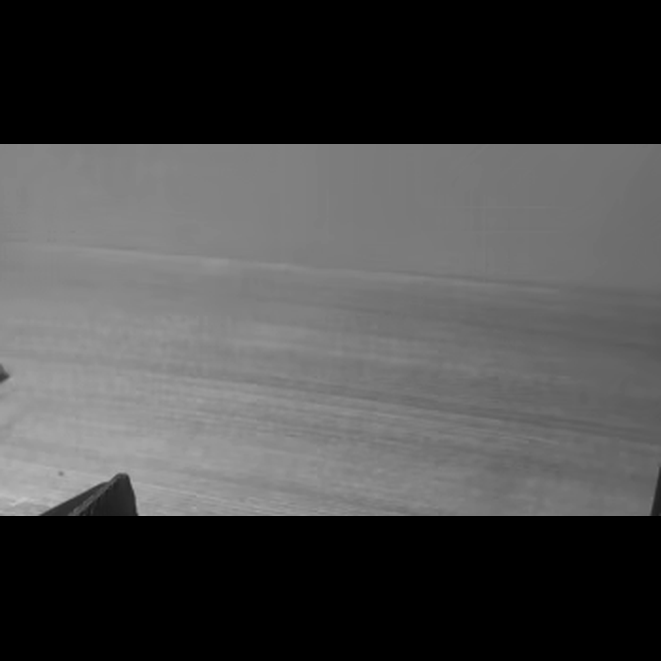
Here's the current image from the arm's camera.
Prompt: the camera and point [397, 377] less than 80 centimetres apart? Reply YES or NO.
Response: YES

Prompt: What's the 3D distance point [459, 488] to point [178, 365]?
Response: About 25.6 centimetres

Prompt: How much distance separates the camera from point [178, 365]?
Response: About 51.5 centimetres

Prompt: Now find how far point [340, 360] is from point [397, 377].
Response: About 5.3 centimetres

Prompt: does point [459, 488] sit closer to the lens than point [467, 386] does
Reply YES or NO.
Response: YES

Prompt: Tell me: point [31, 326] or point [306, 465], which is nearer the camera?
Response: Point [306, 465]

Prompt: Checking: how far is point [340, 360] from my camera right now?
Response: About 50.2 centimetres

